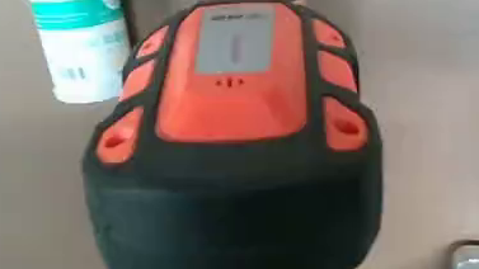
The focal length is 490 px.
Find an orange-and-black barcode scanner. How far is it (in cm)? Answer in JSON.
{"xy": [233, 164], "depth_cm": 7.8}
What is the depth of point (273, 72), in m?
0.097
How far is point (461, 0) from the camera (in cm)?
25.8
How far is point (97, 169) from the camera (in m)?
0.080
